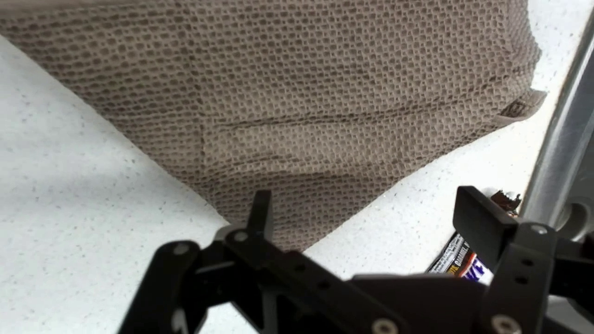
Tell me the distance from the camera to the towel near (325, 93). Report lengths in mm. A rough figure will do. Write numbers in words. Two hundred fifteen millimetres.
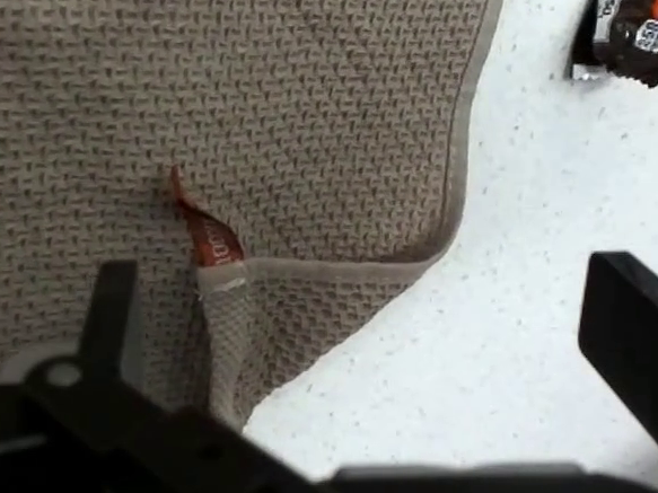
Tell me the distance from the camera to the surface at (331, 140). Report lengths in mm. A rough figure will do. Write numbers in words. Two hundred eighty millimetres.
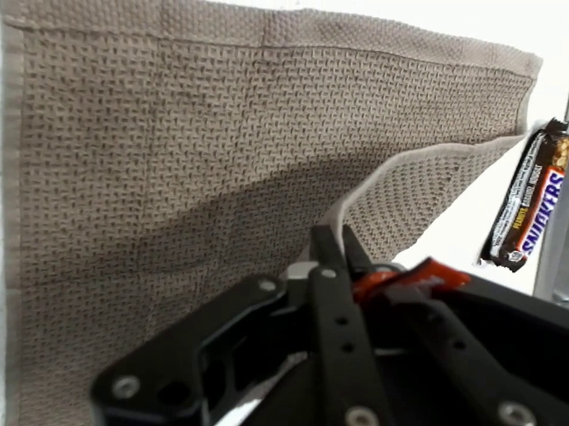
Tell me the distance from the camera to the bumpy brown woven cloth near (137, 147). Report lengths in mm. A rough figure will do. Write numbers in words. Two hundred three millimetres.
